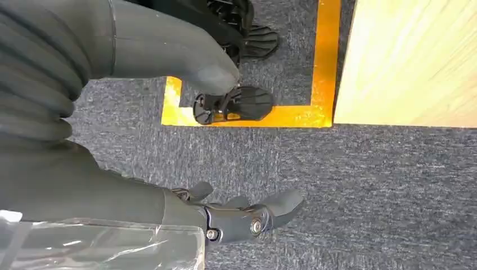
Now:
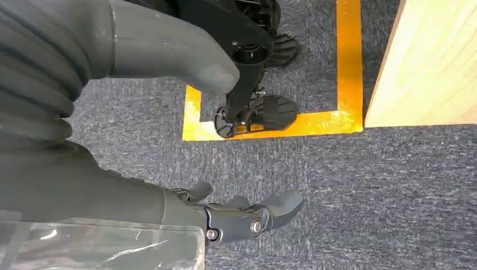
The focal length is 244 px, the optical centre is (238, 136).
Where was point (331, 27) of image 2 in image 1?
[311, 24]
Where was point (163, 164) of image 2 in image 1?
[141, 146]
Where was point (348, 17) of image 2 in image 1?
[328, 15]
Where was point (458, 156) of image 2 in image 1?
[411, 154]
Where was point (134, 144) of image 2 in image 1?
[112, 125]
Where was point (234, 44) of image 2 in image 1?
hidden
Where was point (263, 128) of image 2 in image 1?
[239, 117]
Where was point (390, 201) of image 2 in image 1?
[349, 192]
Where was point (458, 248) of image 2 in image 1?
[401, 236]
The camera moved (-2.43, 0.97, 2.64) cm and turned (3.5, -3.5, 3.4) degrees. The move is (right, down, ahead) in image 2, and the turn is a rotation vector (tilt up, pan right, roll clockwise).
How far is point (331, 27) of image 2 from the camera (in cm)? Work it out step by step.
In image 1: (311, 24)
Lens distortion: small
Corrected for the turn = (311, 24) rotated by (-3.5, 3.5, -3.4) degrees = (319, 35)
Parallax in x = 319 - 331 = -12 px
Pixels from centre = 319 - 238 = 81 px
Depth = (focal length * move right - pixels from centre * move ahead) / parallax = (244 * (-2.43) - 81 * 2.64) / (-12) = (-592.92 - 213.84) / (-12) = -806.76 / (-12) = 67.2 cm
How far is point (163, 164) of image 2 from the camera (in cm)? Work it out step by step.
In image 1: (141, 146)
Lens distortion: small
Corrected for the turn = (141, 146) rotated by (-3.5, 3.5, -3.4) degrees = (159, 166)
Parallax in x = 159 - 163 = -4 px, too small to triangulate
Estimated depth ≈ 79.7 cm
